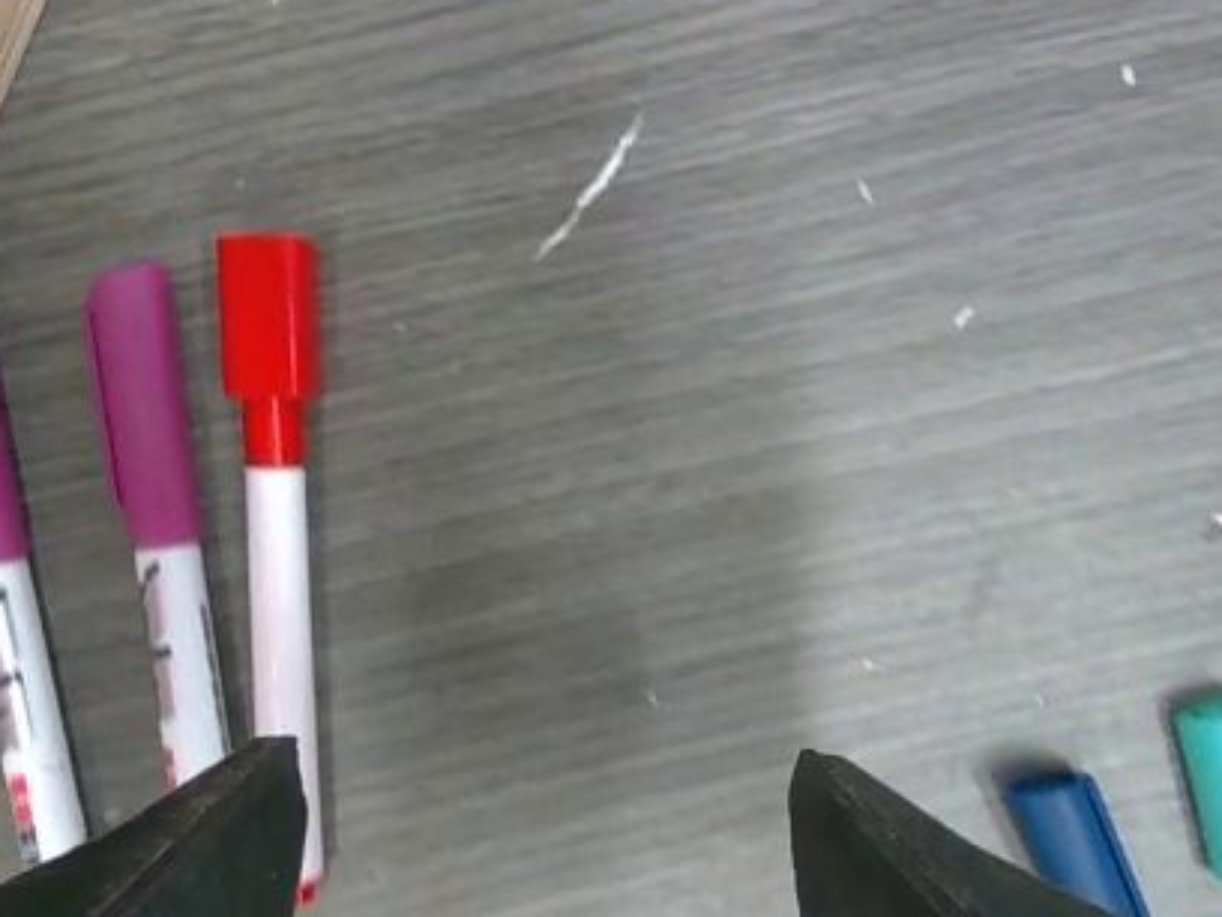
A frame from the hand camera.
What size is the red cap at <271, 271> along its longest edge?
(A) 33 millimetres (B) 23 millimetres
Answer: A
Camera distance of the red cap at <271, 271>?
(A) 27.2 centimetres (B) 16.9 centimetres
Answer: B
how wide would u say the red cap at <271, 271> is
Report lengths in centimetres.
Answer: 1.4 centimetres
